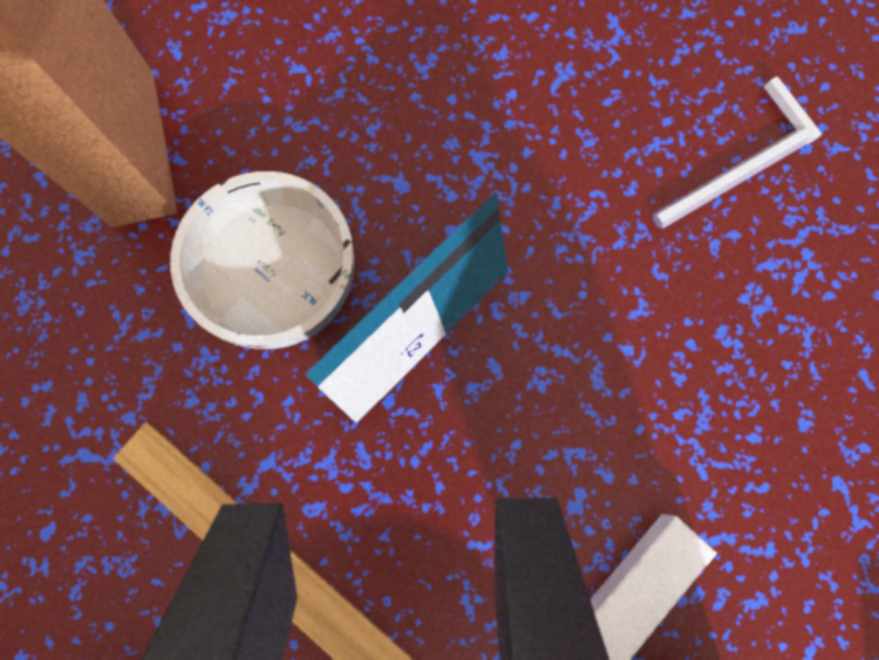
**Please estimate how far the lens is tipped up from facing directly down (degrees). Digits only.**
12

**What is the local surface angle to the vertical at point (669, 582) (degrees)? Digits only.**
90

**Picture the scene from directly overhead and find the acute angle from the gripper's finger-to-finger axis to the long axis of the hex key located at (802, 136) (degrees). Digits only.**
30

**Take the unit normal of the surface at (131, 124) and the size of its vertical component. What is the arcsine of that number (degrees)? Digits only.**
0

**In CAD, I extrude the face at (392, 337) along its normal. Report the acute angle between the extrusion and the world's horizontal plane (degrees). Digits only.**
13

